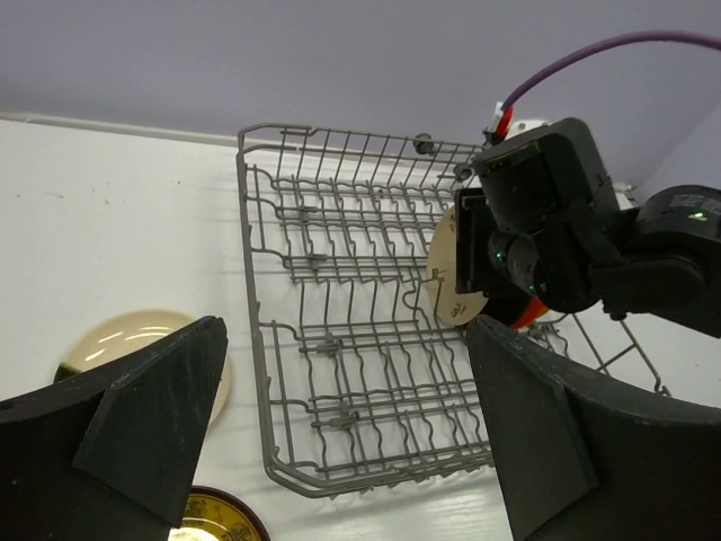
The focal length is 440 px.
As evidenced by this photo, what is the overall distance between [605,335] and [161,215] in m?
0.623

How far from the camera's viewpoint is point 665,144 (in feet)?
2.759

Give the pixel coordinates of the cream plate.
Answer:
[135, 344]

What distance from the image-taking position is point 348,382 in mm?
470

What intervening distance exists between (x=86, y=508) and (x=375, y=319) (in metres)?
0.460

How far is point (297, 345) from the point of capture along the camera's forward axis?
483mm

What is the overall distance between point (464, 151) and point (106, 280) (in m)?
0.521

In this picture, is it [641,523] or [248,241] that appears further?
[248,241]

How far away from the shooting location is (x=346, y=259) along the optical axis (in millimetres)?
577

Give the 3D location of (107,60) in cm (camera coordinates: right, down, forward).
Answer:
(-32.8, -27.7, 55.8)

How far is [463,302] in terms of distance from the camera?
0.516m

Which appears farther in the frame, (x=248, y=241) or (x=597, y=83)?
(x=597, y=83)

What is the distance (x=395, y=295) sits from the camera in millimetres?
539

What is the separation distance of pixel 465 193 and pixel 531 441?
1.038 ft

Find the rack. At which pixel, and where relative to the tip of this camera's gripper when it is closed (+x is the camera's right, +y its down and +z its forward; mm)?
[255, 327], offset (-93, 30, 252)

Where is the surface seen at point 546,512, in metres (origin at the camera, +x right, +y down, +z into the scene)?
(0.037, 0.048, 0.089)

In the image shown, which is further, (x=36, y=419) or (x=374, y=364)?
(x=374, y=364)

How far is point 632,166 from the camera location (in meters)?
0.877

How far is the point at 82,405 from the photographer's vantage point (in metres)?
0.077
